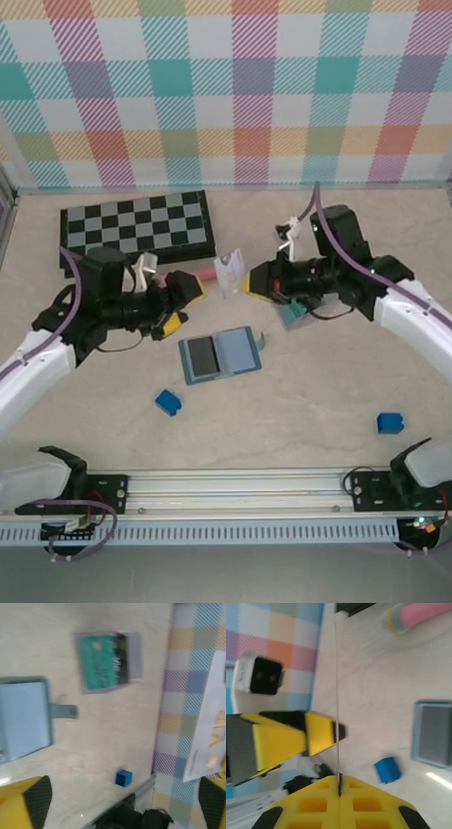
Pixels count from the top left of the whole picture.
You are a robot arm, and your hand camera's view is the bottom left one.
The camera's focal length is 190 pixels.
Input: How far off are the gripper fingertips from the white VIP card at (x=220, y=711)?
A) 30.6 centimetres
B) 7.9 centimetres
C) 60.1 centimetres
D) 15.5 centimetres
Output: B
